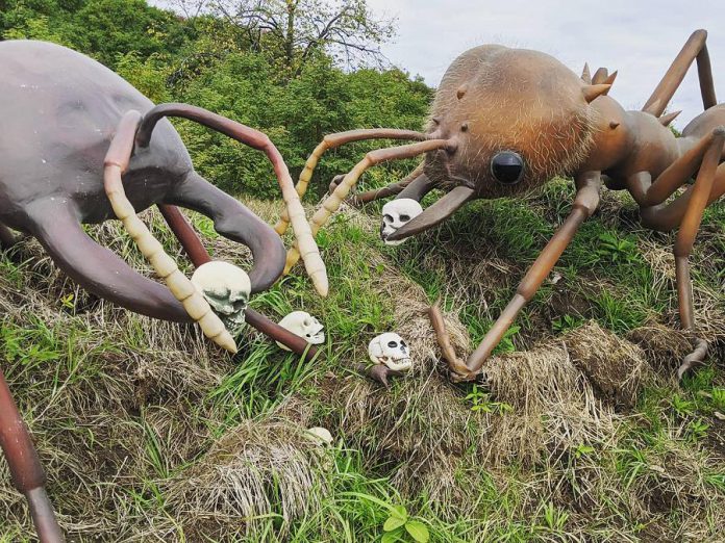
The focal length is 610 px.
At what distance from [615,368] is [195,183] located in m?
2.03

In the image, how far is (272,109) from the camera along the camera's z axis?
5723 mm

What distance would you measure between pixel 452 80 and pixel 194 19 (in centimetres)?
960

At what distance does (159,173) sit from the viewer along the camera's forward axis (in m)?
1.82

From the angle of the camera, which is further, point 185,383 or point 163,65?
point 163,65

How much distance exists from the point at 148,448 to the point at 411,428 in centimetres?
100

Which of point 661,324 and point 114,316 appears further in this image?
point 661,324

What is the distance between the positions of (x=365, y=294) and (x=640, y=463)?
53.9 inches

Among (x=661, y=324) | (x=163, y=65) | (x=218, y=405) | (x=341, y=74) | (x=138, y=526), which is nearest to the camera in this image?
(x=138, y=526)

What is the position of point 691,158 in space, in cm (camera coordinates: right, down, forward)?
(156, -53, 290)

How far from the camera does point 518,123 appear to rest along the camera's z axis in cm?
268

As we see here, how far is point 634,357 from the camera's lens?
2863 millimetres

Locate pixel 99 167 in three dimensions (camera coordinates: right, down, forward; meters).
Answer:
(-0.72, -0.28, 1.67)

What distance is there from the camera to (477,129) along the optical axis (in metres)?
2.69

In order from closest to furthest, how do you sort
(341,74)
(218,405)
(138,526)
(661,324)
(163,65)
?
(138,526)
(218,405)
(661,324)
(341,74)
(163,65)

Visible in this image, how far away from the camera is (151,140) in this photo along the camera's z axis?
1784 millimetres

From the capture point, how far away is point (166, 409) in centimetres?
244

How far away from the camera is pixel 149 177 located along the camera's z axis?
1792 mm

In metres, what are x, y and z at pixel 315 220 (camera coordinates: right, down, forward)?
(-0.16, -0.18, 2.11)

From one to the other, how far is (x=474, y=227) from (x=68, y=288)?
2169 mm

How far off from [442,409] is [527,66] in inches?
62.7

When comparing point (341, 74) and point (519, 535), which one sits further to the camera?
point (341, 74)

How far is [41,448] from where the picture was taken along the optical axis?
2111 mm
